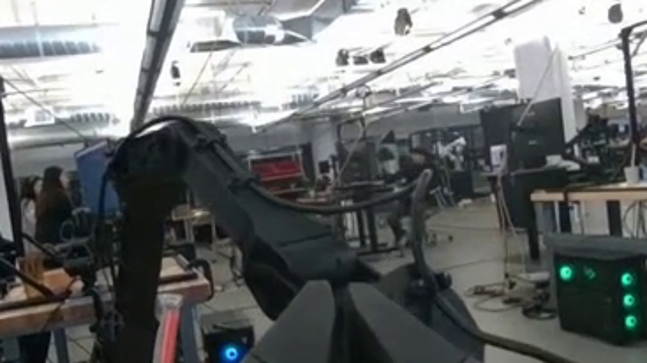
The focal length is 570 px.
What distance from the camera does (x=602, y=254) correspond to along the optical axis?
305.4 cm

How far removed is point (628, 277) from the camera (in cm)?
293.8

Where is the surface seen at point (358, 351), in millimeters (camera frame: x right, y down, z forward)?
(6, 28, 91)

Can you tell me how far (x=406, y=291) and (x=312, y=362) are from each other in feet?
0.923

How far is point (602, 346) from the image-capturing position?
9.868 feet

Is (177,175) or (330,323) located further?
(177,175)

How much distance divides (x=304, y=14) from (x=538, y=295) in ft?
10.462

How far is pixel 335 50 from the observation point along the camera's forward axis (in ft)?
17.926

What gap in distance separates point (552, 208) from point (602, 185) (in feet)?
1.425

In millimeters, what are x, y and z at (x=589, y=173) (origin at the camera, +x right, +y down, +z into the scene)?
(1604, -42, 3559)

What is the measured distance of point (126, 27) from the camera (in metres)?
4.858

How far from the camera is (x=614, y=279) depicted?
2.969 m

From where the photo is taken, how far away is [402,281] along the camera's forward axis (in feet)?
1.137

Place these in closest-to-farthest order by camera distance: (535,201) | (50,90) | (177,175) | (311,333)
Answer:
(311,333), (177,175), (535,201), (50,90)

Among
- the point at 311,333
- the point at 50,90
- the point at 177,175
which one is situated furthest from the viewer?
the point at 50,90

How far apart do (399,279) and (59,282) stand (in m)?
2.014

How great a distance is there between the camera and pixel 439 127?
18.372ft

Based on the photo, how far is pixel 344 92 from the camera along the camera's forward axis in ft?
18.135

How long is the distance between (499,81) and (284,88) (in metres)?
2.014

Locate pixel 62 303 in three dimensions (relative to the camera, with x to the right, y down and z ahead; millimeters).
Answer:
(-881, 413, 1845)

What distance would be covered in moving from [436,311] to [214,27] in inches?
203.94

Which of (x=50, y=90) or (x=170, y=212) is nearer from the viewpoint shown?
(x=170, y=212)

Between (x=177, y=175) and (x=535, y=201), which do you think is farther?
(x=535, y=201)
